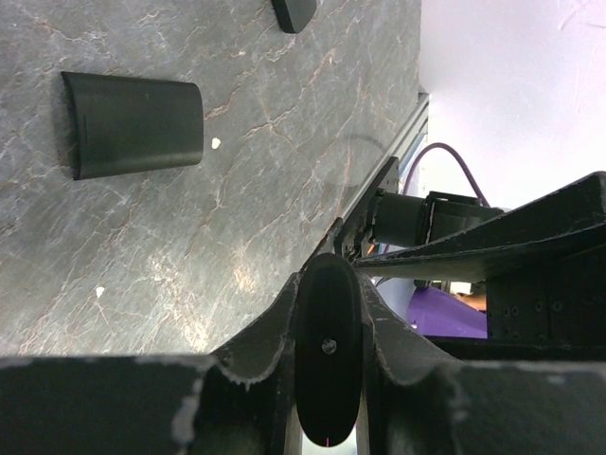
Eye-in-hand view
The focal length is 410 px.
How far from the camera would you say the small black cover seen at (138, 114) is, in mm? 170 millimetres
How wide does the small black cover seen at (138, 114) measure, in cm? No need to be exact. 4 centimetres
